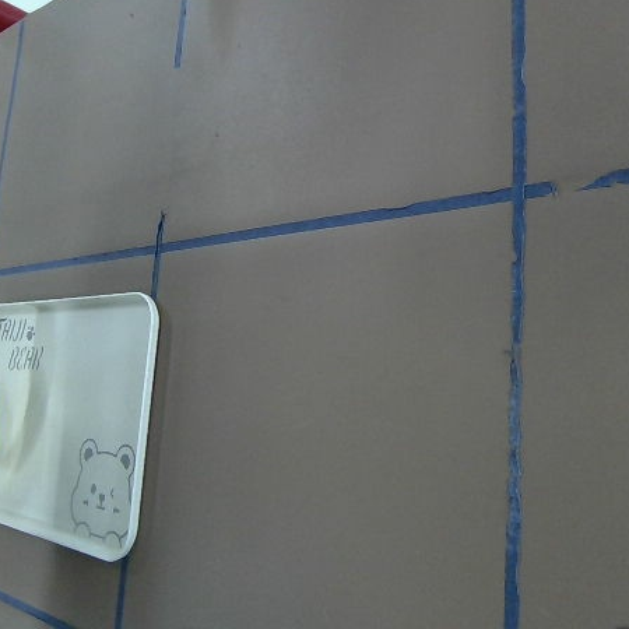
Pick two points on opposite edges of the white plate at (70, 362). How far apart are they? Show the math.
Physical size ≈ 26.8 cm
Edge pixels: (45, 537), (72, 298)
Size in the image = √((72 - 45)² + (537 - 298)²) = 241 px
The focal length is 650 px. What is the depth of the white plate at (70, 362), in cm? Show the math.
Distance = focal length · physical size / size in the image = 650 · 26.8 / 241 = 72.3 cm
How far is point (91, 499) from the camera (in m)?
0.678
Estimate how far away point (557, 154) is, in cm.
43.1
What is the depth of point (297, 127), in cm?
58.5
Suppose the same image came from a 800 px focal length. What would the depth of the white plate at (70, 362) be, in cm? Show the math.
Distance = focal length · physical size / size in the image = 800 · 26.8 / 241 = 89.0 cm
